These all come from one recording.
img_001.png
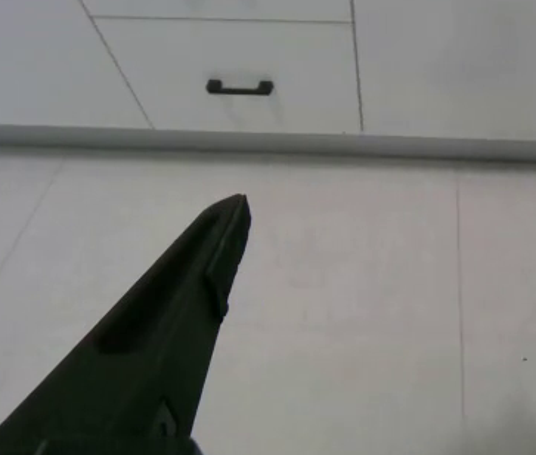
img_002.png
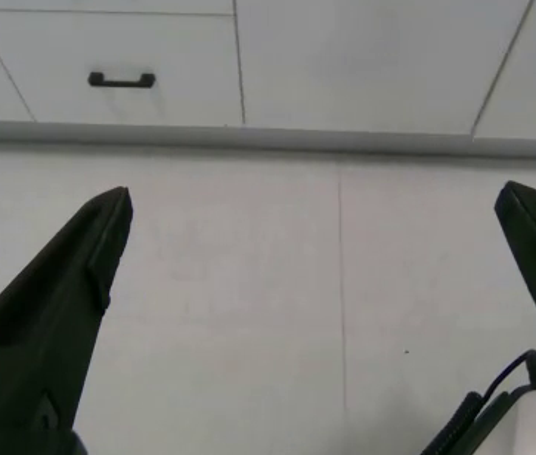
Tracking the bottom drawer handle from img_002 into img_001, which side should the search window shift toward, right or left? right
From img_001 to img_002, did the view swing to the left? no
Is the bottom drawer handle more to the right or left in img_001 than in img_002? right
